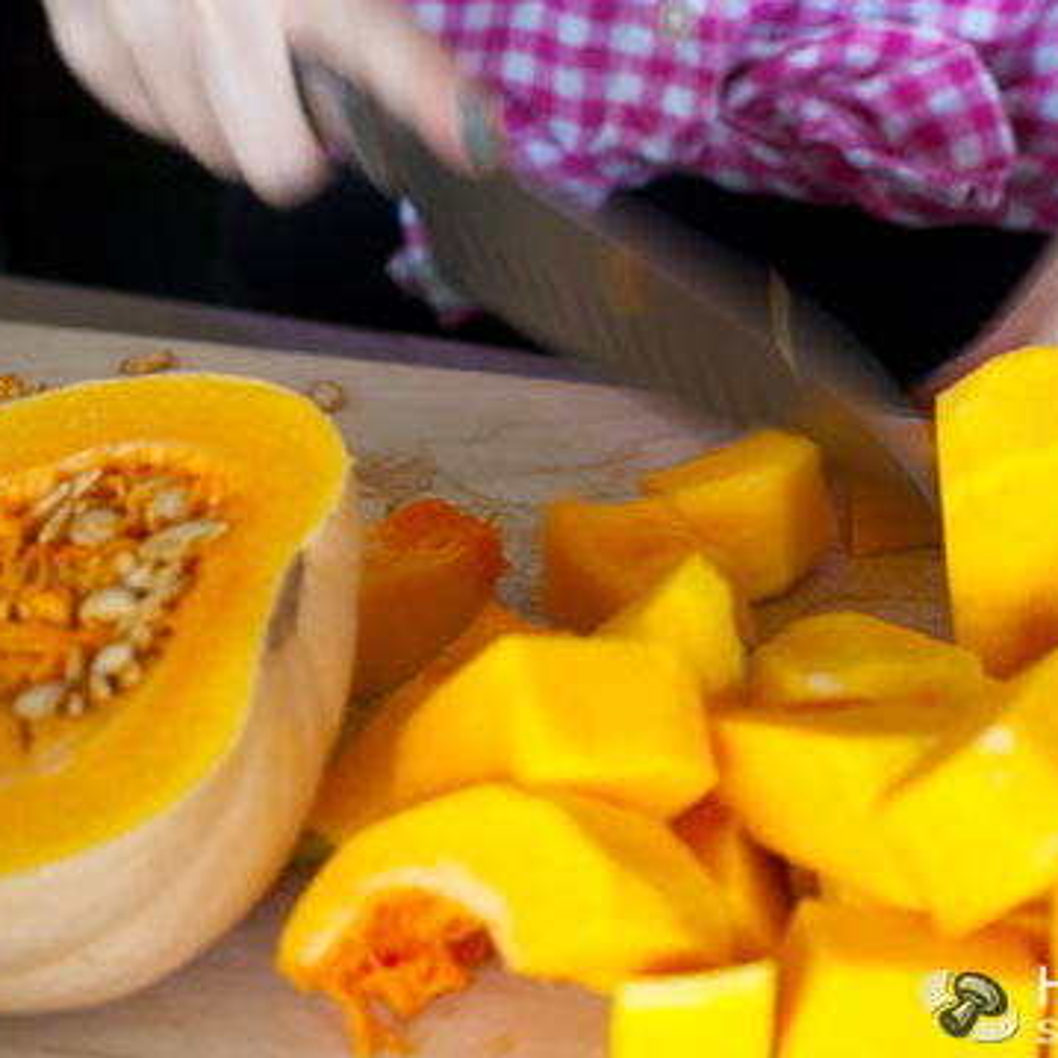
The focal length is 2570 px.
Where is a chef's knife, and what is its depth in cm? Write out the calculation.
Location: (640, 299)
Opposite edges: (299, 86), (935, 470)
Span in the image = √((935 − 299)² + (470 − 86)²) = 743 px
Actual span ≈ 19.0 cm
Depth = focal length × actual span ÷ span in the image = 2570 × 19.0 ÷ 743 = 65.7 cm
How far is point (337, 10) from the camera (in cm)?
63.4
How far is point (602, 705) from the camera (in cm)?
54.4
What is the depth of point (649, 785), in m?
0.544
